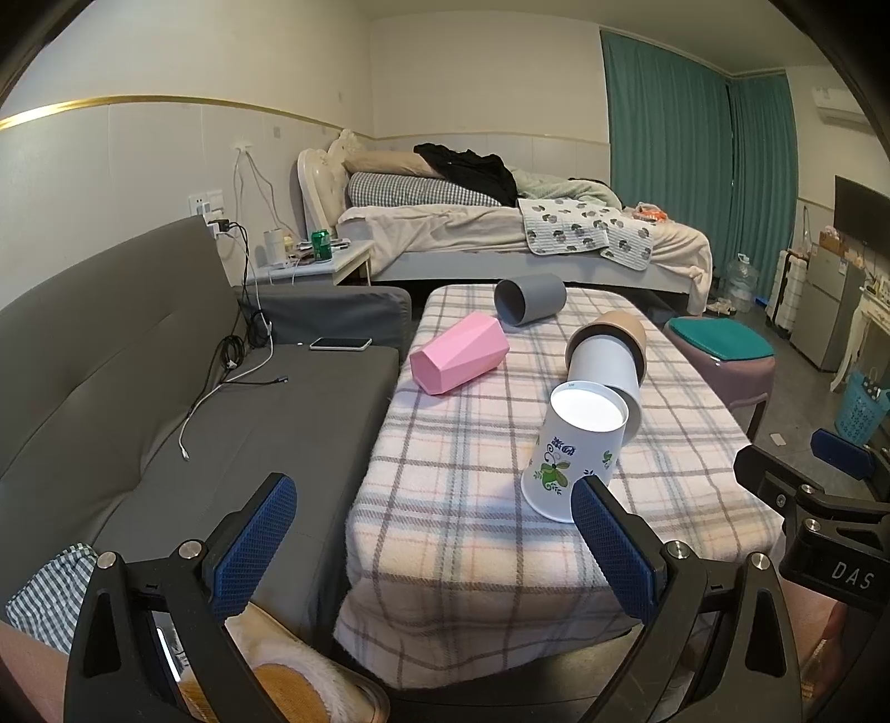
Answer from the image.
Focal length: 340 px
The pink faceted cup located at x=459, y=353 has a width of 59 mm.
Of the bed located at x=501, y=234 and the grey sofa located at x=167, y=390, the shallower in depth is the grey sofa.
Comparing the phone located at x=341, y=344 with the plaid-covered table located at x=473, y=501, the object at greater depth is the phone.
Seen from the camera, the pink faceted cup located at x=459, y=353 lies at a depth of 338 mm.
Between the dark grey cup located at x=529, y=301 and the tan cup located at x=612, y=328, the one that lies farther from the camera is the dark grey cup.
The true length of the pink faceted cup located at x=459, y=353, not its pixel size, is 110 mm.
